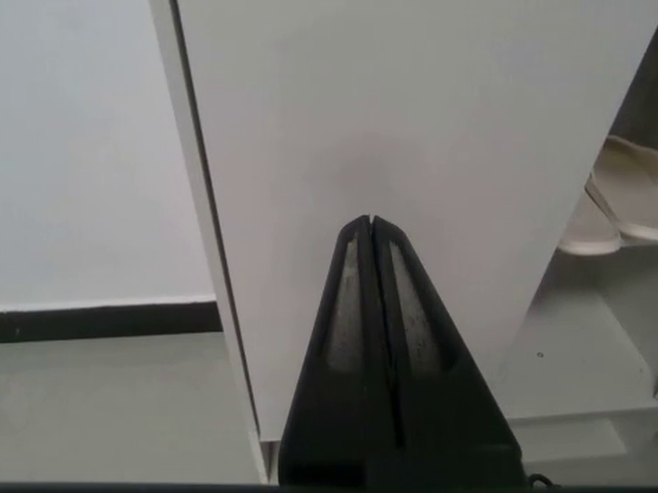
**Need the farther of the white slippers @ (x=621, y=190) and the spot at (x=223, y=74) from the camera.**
The white slippers @ (x=621, y=190) is the farther one.

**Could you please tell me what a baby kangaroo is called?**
A joey

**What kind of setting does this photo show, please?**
Indoors, beside a shelf unit

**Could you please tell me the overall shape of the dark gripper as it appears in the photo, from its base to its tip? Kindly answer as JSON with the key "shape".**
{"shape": "tapered, roughly triangular"}

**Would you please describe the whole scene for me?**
A black gripper points forward towards a large, plain white panel. To the right is an open shelf unit holding pale footwear, partly cut off by the edge of the photo. On the left, a white wall with a black skirting board meets a light grey floor.

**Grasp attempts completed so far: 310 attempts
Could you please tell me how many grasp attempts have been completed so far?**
So far, 310 grasp attempts have been completed.

